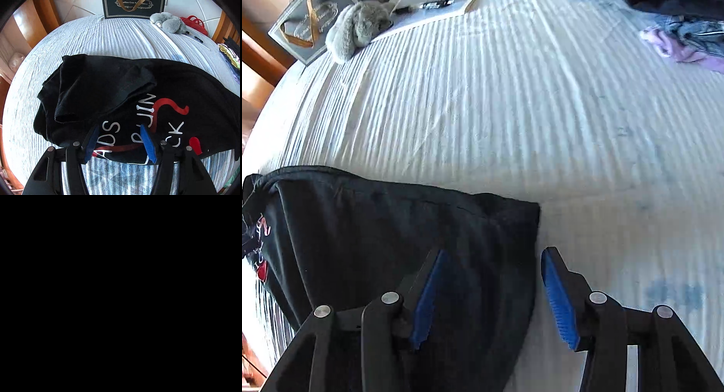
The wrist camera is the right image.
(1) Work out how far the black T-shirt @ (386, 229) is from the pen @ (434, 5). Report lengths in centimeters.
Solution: About 33 cm, straight-line.
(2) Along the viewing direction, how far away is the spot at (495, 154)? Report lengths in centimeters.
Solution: 15 cm.
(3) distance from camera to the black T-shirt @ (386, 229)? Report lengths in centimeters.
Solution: Depth: 16 cm.
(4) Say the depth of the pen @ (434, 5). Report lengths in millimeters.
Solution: Maybe 268 mm.
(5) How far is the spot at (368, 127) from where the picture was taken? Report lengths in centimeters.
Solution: I'd estimate 21 cm.
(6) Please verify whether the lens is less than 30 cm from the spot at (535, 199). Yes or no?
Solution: Yes.
